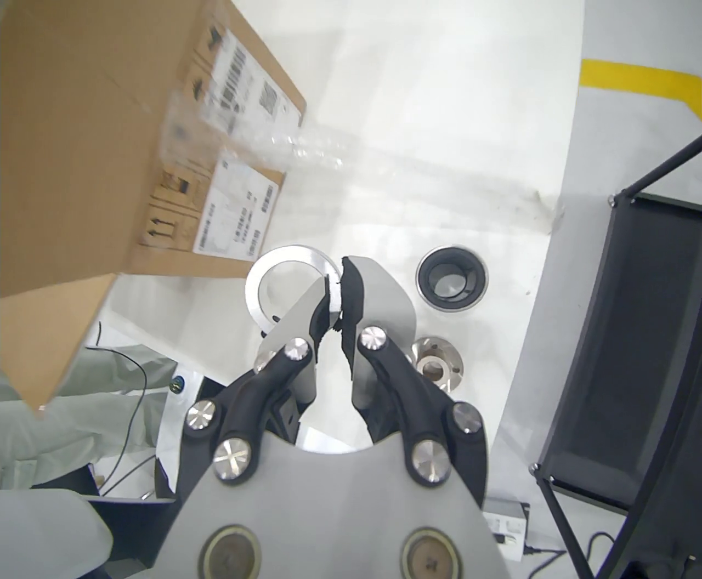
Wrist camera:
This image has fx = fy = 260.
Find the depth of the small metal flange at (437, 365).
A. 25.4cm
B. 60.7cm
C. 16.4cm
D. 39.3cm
A
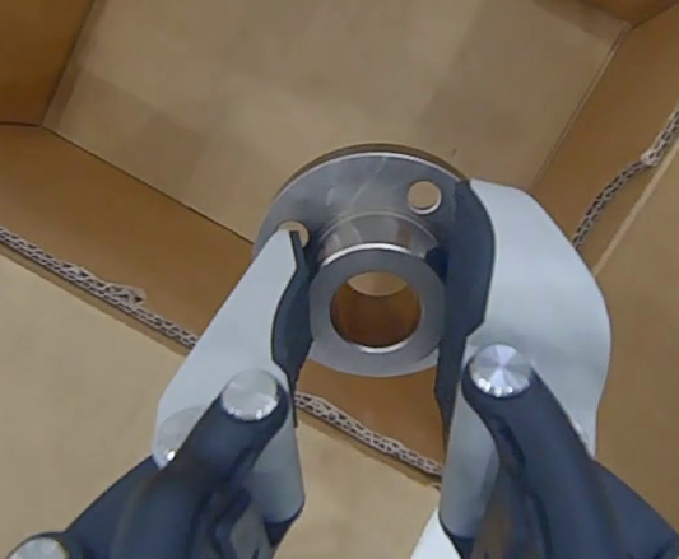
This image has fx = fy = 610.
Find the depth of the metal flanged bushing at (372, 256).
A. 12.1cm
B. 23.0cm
A
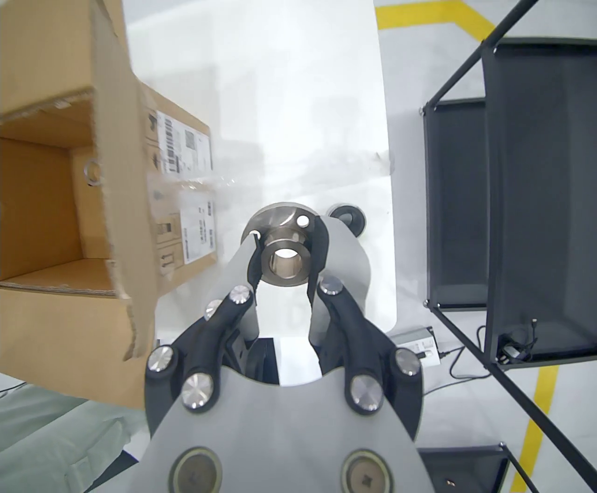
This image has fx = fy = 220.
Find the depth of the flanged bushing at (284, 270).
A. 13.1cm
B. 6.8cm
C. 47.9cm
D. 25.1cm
A
